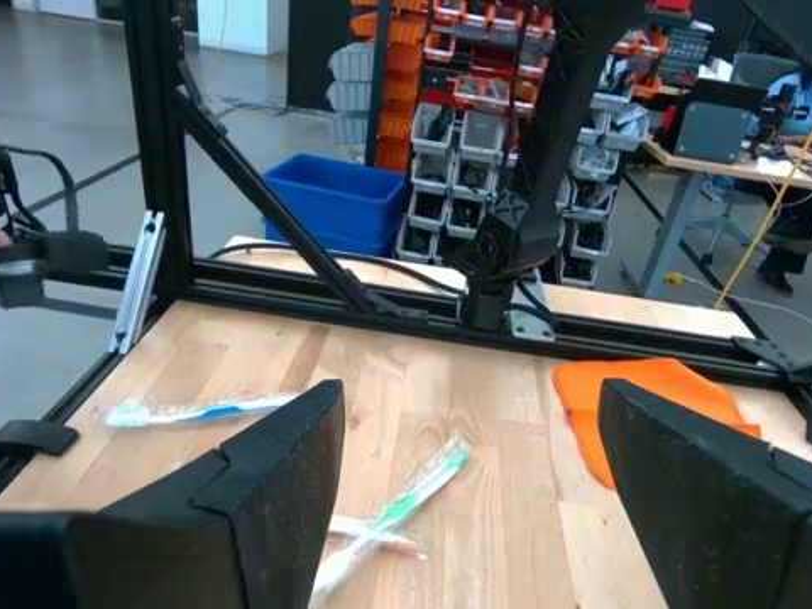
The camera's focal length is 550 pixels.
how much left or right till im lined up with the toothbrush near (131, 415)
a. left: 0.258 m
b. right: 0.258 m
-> a.
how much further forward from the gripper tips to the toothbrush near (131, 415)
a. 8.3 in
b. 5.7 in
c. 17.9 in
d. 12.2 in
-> d.
